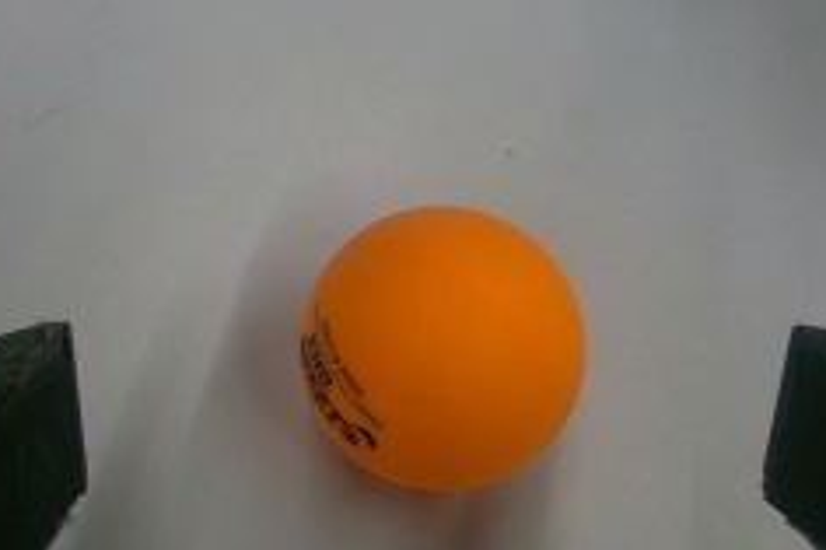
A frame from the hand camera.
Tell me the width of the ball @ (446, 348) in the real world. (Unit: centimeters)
It's about 3.8 cm across.
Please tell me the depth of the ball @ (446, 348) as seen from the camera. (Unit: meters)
The ball @ (446, 348) sits about 0.096 m away.
